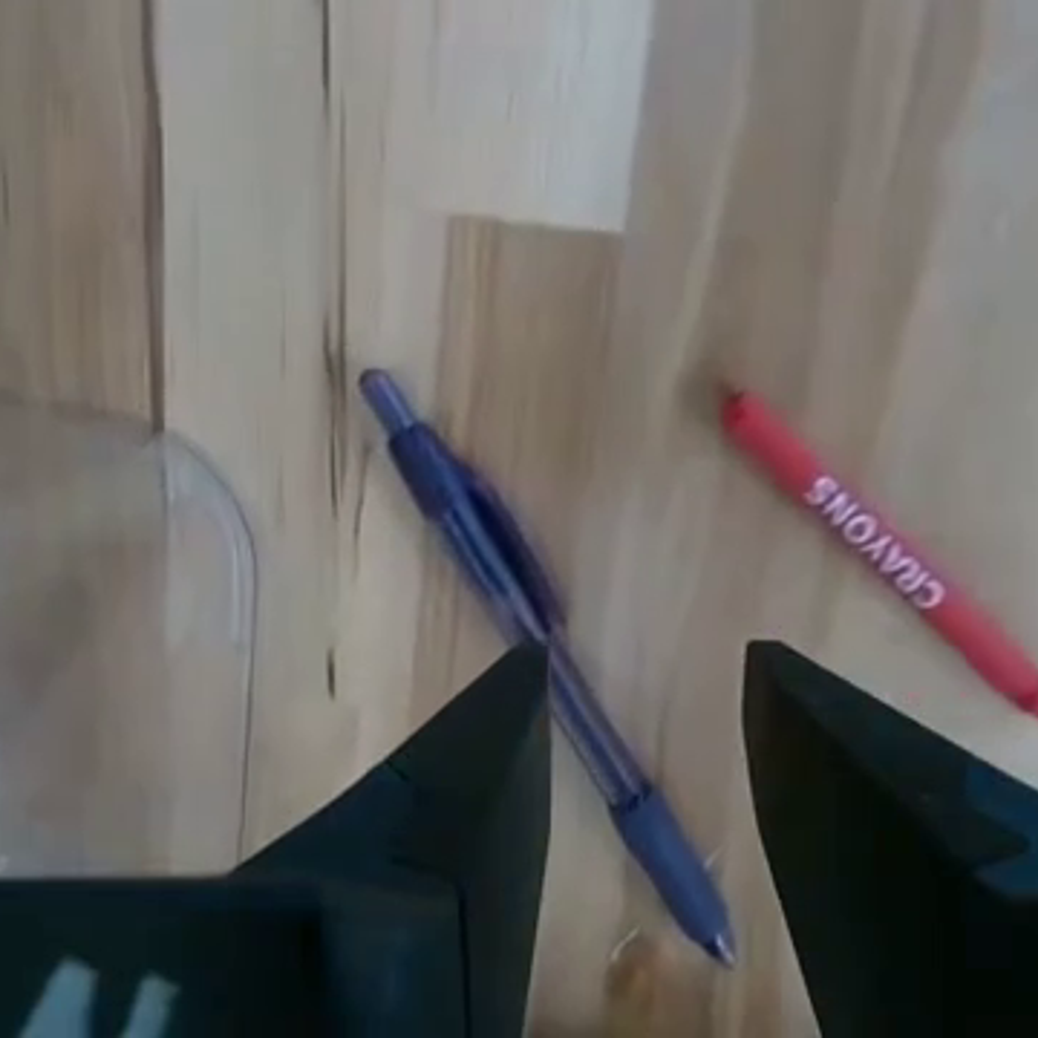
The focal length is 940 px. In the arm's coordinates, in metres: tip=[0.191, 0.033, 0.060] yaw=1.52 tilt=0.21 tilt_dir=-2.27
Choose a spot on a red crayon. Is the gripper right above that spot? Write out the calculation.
Red crayon: at (892, 555)
Where the gripper would land: (689, 530)
Offset right in the picture ≈ 0.037 m
Offset up in the picture ≈ -0.001 m
Picture right, in the arm's axes = (cos(yaw), sin(yaw)) = (cos(1.52), sin(1.52)) = (0.051, 0.999)
Picture up, in the arm's axes = (-sin(yaw), cos(yaw)) = (-0.999, 0.051)
Move = offset right · picture right + offset up · picture up = 0.037 · (0.051, 0.999) + (-0.001) · (-0.999, 0.051) = (0.003, 0.037) m
Goal = tip + move = (0.191, 0.033) + (0.003, 0.037) = (0.194, 0.070) m
Length of the move = √(0.003² + 0.037²) = 0.037 m
Lined up (within 0.02 m)? 0.037 ≥ 0.02, so no
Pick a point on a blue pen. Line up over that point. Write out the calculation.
Blue pen: at (592, 733)
Where the gripper would land: (689, 530)
Offset right in the picture ≈ -0.019 m
Offset up in the picture ≈ -0.043 m
Picture right, in the arm's axes = (cos(yaw), sin(yaw)) = (cos(1.52), sin(1.52)) = (0.051, 0.999)
Picture up, in the arm's axes = (-sin(yaw), cos(yaw)) = (-0.999, 0.051)
Move = offset right · picture right + offset up · picture up = -0.019 · (0.051, 0.999) + (-0.043) · (-0.999, 0.051) = (0.042, -0.021) m
Goal = tip + move = (0.191, 0.033) + (0.042, -0.021) = (0.233, 0.012) m
Length of the move = √(0.042² + (-0.021)²) = 0.047 m
Lined up before the move (within 0.02 m)? 0.047 ≥ 0.02, so no
